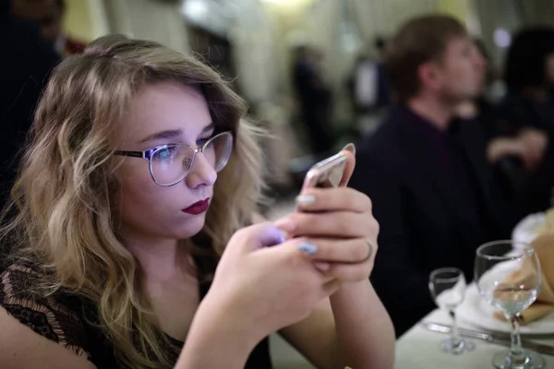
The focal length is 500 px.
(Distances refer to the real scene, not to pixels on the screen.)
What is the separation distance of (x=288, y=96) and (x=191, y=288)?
6.21 metres

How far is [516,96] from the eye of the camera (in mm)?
3393

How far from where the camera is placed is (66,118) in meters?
0.85

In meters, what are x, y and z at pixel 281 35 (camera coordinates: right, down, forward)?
(0.06, -2.15, 7.23)

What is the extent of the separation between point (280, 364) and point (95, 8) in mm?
2845

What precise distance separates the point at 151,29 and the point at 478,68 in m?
2.44

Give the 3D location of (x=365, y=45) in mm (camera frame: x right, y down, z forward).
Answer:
(1224, -1929, 6969)

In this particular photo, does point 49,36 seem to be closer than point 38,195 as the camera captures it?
No

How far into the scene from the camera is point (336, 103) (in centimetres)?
762

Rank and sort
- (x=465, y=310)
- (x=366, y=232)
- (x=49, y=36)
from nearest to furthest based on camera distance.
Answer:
(x=366, y=232) < (x=465, y=310) < (x=49, y=36)

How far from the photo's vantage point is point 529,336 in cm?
92

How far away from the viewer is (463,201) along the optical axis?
6.30 ft

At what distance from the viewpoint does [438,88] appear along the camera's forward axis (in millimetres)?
2121

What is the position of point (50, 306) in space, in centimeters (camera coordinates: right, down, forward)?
(-38, 20, 84)

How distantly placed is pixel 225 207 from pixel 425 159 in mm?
1071

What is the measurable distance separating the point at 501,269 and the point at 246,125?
1.88 ft

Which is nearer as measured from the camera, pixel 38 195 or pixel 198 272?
pixel 38 195

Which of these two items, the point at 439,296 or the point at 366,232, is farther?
the point at 439,296

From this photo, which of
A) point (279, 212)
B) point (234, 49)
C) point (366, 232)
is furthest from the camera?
point (234, 49)

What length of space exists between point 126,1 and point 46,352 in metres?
3.17

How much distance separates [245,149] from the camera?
3.61 ft

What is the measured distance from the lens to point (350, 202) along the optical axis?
0.62 metres

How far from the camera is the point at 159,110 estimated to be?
0.83 metres
